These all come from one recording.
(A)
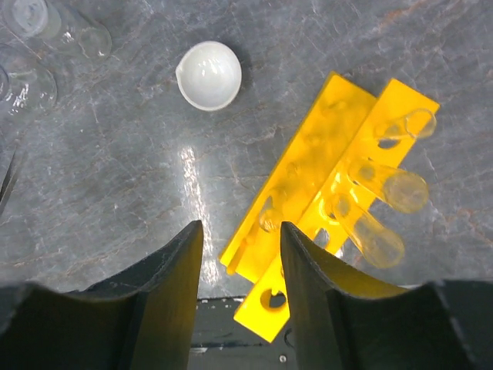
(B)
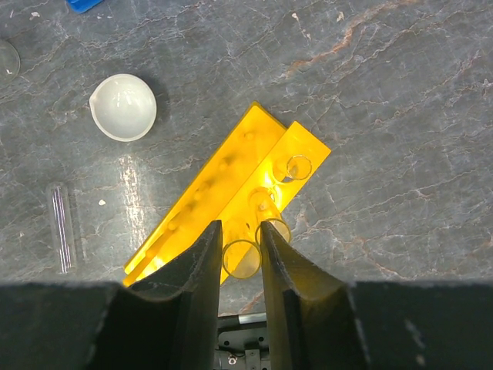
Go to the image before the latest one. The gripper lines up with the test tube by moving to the right.
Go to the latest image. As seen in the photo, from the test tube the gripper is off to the right.
